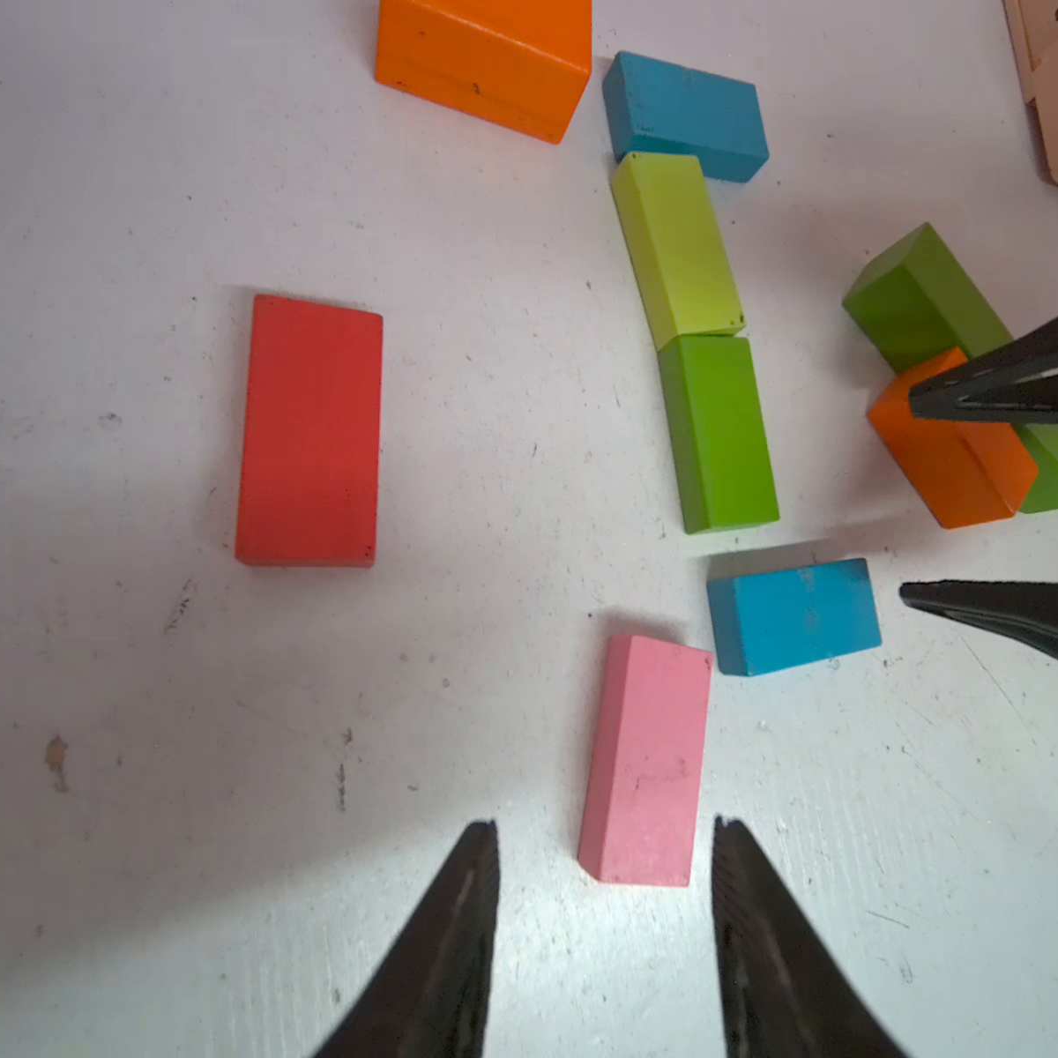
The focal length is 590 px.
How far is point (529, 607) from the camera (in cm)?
17.1
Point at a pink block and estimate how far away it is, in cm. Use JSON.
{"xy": [644, 760], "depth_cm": 16.3}
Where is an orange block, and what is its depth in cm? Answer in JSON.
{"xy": [951, 459], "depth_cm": 22.9}
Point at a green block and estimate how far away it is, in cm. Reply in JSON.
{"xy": [717, 431], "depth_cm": 19.2}
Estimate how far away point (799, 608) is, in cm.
19.3
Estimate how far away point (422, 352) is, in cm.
17.1
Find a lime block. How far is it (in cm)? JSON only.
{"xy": [675, 242], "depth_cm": 19.7}
